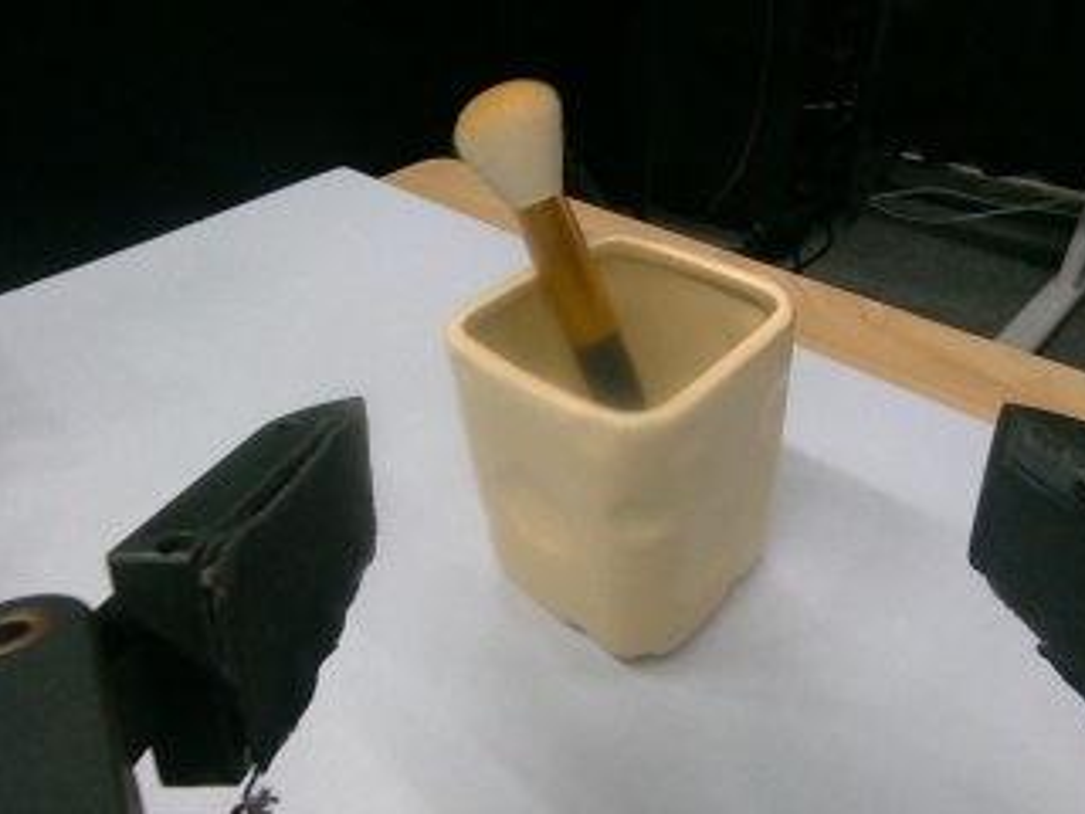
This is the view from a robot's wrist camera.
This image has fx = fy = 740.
Q: I'm curious, is the gold ferrule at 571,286 wider than 30 mm?
(1) No
(2) Yes
A: 1
Q: Ignoring horizontal offset, is the gold ferrule down or up from the cup in the frame?
(1) up
(2) down
A: 1
Q: With respect to the gold ferrule at 571,286, what is the relative position of the brush at 506,127 along the camera's left/right, up/down and forward/back axes?
(1) left by 17 mm, then up by 40 mm, then back by 22 mm
(2) left by 17 mm, then down by 40 mm, then back by 22 mm
A: 1
